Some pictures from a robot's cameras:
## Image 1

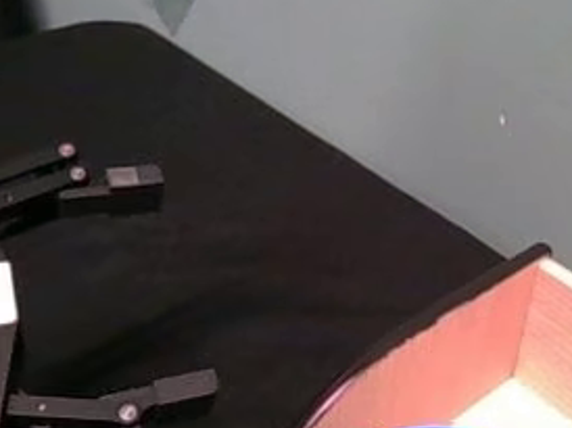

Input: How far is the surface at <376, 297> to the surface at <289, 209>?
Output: 9.7 cm
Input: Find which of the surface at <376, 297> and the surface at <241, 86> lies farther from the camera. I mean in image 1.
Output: the surface at <241, 86>
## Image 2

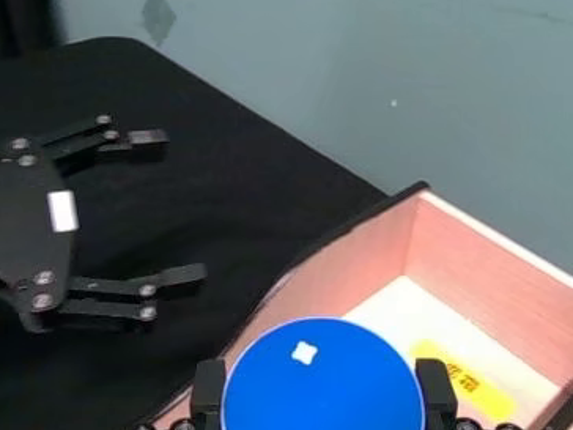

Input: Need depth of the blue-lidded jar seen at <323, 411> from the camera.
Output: 14.5 cm
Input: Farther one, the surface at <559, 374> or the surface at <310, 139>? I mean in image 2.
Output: the surface at <310, 139>
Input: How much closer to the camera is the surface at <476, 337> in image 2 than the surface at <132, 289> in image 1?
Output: 16.1 cm
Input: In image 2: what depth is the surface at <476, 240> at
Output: 27.9 cm
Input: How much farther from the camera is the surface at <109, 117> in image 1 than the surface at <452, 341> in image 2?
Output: 31.5 cm
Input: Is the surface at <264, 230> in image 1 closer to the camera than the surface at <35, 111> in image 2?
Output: yes
